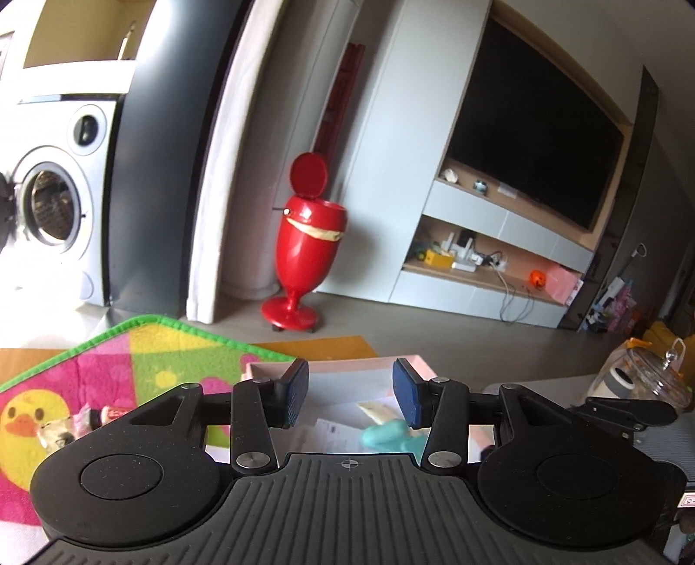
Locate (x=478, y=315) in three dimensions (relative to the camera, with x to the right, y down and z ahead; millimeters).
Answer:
(895, 202, 2112)

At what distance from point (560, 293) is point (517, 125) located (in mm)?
1460

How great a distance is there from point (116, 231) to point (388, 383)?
1115mm

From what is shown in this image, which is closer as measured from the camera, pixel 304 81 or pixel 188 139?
pixel 188 139

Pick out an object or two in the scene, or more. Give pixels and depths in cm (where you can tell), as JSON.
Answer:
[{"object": "box", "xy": [330, 364], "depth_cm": 31.5}, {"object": "red pedestal bin", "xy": [311, 243], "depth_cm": 115.7}, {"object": "glass jar", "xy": [651, 377]}]

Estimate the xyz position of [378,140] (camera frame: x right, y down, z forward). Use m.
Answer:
(0.144, -0.704, 1.456)

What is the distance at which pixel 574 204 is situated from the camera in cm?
196.3

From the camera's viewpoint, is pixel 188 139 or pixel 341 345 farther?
pixel 188 139

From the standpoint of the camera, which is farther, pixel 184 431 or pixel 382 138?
pixel 382 138

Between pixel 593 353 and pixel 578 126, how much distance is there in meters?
1.923

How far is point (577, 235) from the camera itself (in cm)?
220.3

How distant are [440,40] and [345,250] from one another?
1234mm

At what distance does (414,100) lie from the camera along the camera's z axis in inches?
54.35

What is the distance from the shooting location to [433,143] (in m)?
1.496

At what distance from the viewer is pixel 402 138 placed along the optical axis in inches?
57.68

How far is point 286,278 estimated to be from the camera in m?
1.264

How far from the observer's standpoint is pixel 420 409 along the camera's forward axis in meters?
0.105

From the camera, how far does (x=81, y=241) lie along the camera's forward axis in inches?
35.90
